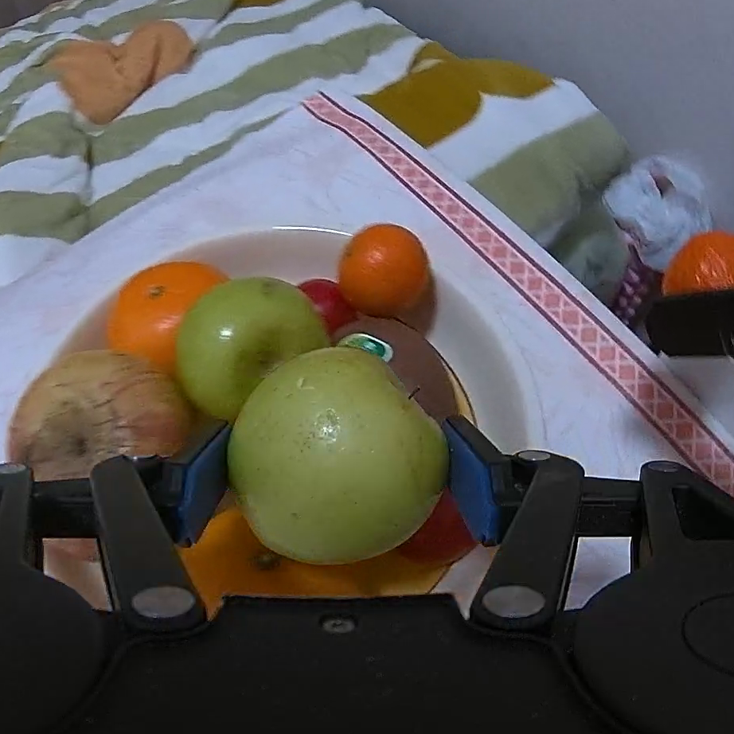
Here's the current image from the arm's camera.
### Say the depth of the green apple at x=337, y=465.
12.1 cm

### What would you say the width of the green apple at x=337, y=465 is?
4.7 cm

